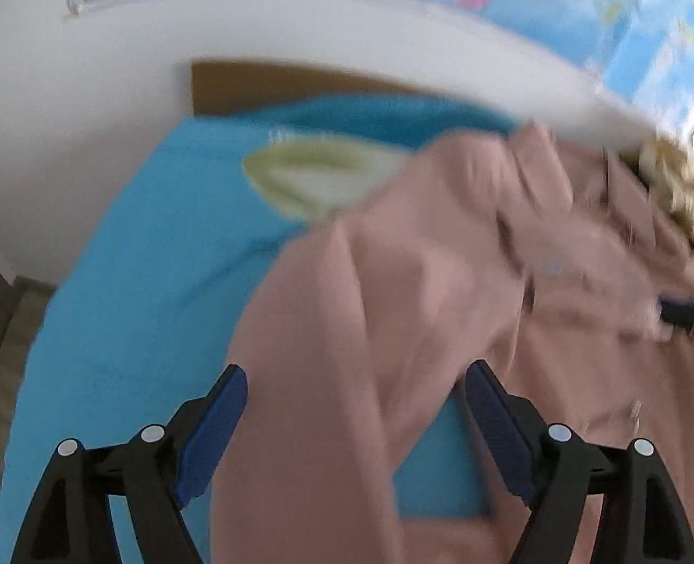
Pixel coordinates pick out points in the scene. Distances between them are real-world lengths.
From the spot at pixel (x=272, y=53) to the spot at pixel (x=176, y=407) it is 34.3 cm.
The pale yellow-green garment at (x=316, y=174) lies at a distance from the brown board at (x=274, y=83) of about 14.8 cm.
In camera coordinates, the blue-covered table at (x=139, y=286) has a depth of 17.1 cm.
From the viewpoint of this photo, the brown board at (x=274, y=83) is 30.5 cm away.
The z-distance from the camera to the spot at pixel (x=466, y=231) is 22.2 cm.
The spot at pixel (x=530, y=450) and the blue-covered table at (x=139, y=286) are 20.7 cm apart.
